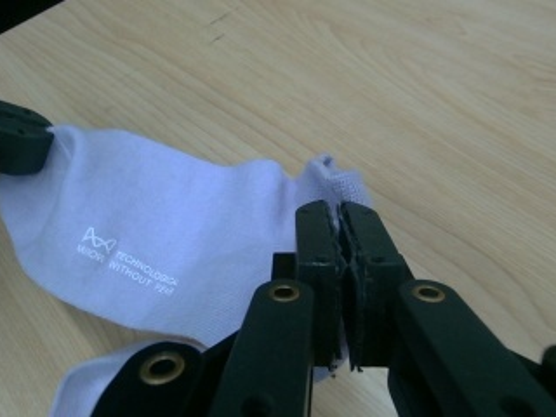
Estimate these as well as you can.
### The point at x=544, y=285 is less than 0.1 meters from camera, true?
No.

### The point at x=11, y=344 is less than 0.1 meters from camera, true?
No.

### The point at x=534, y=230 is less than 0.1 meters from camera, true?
No.

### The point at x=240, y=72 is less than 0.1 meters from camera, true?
No.

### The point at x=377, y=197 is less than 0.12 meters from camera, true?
No.

